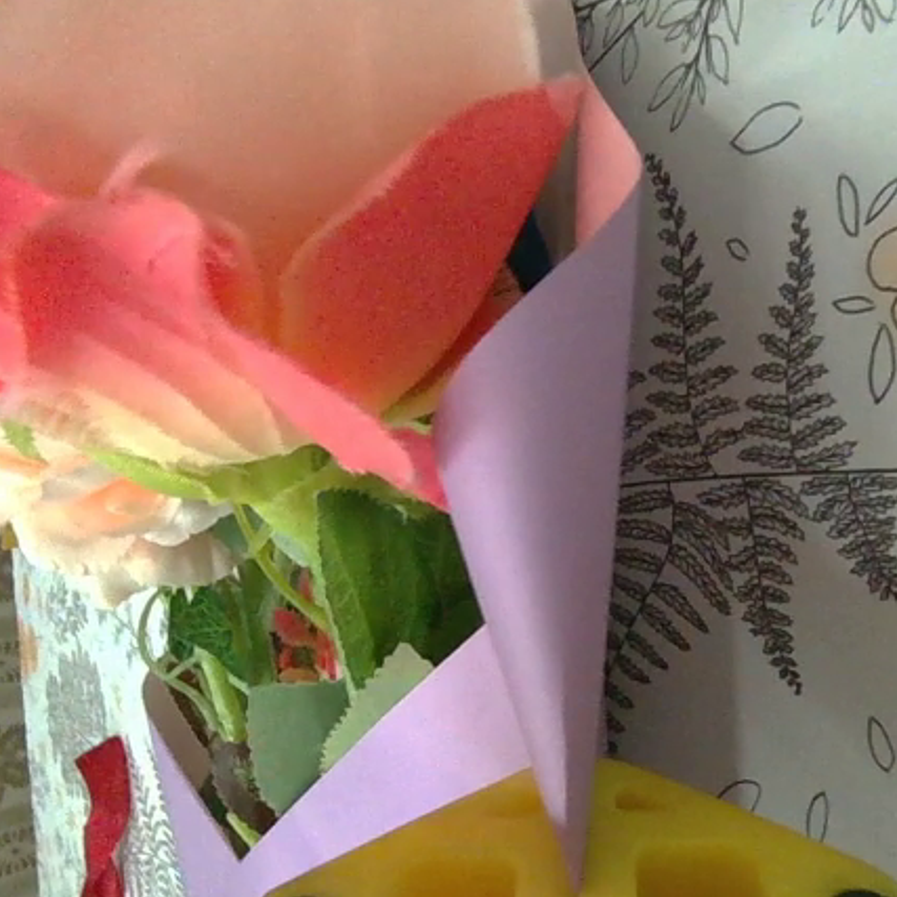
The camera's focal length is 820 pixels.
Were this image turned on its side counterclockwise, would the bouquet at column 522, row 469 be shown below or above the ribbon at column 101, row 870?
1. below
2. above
2
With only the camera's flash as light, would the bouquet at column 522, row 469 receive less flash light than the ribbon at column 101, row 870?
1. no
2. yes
1
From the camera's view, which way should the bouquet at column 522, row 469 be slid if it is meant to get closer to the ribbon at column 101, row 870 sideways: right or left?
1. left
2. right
1
